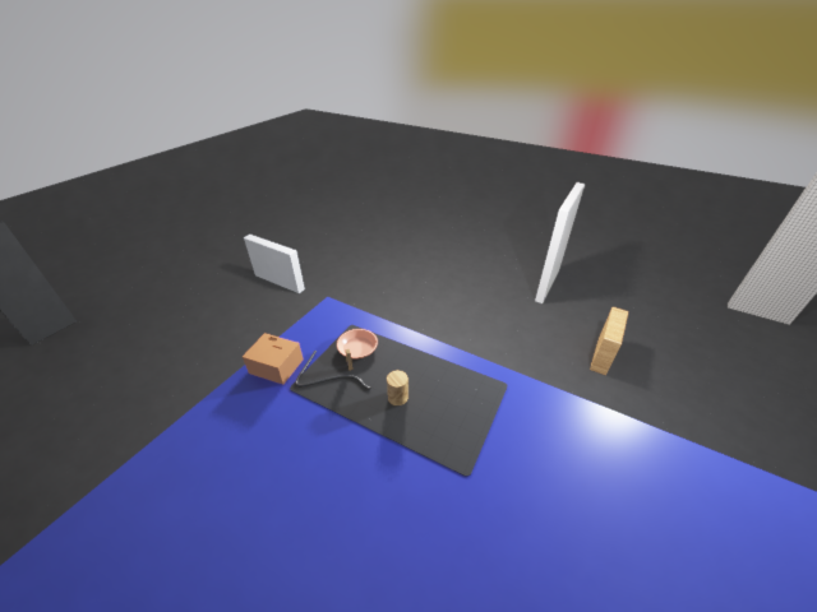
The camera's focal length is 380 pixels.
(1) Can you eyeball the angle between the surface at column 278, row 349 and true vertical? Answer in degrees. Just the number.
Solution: 89
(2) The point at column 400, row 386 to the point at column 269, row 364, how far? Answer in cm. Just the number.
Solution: 30
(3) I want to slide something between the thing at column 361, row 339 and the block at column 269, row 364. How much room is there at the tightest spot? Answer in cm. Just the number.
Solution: 9
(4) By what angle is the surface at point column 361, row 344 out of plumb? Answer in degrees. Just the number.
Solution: 89
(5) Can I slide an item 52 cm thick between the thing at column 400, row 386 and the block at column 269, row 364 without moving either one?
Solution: No.
